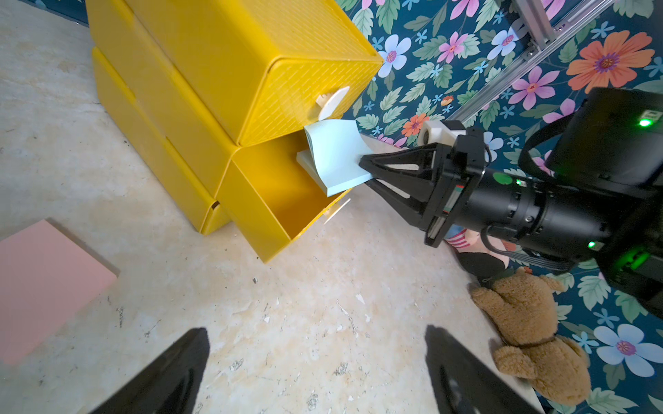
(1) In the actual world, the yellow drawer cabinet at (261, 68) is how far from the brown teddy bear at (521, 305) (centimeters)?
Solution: 68.7
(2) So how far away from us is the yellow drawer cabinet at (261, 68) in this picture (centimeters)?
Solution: 13.3
